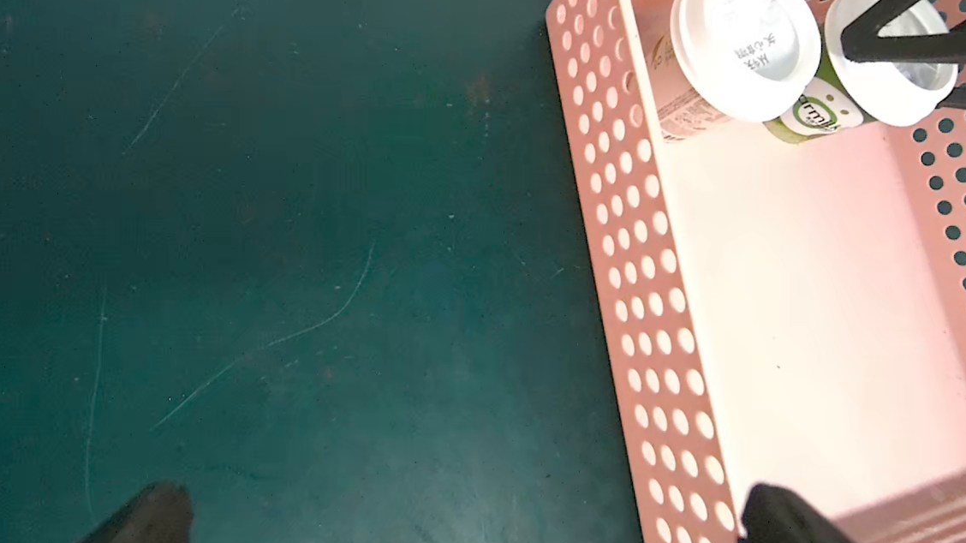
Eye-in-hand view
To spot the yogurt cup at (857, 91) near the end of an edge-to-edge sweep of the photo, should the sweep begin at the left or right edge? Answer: Left
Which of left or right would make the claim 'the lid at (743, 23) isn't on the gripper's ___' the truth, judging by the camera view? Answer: Left
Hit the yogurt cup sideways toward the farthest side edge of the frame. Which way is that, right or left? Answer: Left
